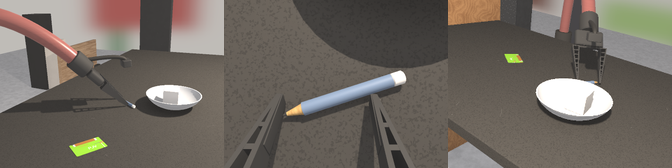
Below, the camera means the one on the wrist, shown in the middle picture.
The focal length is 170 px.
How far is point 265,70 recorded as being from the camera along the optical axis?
0.461 feet

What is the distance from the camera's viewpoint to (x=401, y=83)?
12.9 centimetres

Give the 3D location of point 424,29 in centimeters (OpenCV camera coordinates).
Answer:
(7.5, -4.6, 14.0)

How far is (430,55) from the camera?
139 mm

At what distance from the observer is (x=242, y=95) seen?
139 millimetres

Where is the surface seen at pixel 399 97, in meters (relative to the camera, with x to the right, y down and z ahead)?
(0.052, 0.011, 0.137)

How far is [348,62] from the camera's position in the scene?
13.9 centimetres

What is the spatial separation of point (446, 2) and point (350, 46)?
92mm

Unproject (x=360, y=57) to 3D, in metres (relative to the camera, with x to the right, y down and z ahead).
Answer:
(0.020, -0.022, 0.140)

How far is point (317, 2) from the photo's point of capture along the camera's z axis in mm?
143

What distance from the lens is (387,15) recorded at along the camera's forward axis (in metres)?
0.14

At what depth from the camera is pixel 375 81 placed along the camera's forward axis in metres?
0.13

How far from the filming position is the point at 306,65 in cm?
14.0
